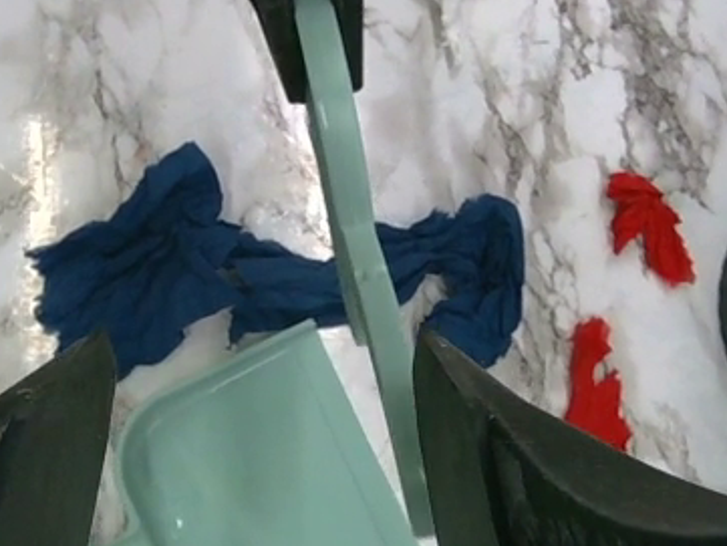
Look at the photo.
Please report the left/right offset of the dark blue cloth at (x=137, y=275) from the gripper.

Left 7.5 cm

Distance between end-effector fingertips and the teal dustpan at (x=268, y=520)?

28.5 cm

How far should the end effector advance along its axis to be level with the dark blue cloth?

18.2 cm

